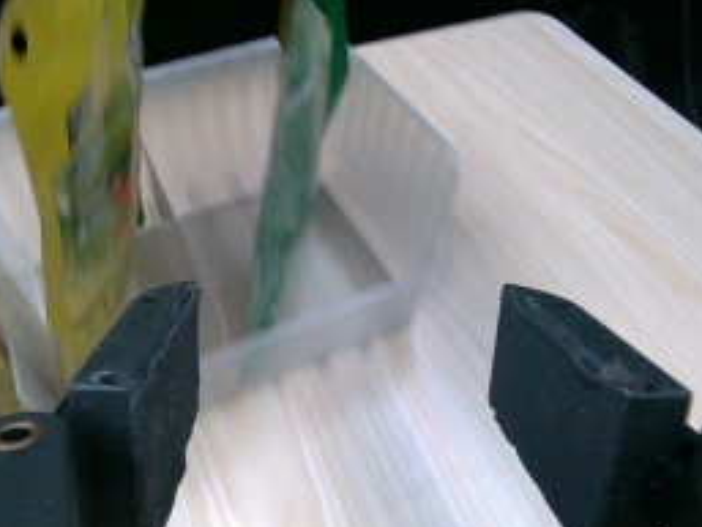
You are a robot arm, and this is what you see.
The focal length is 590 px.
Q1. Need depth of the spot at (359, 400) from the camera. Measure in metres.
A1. The spot at (359, 400) sits about 0.282 metres away.

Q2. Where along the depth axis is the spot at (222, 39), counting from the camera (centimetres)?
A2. 84.8 centimetres from the camera.

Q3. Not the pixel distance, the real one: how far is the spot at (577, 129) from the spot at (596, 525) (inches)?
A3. Looks like 15.7 inches.

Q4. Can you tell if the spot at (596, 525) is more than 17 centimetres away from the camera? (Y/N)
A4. N

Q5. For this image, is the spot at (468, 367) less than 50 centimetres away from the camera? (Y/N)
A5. Y

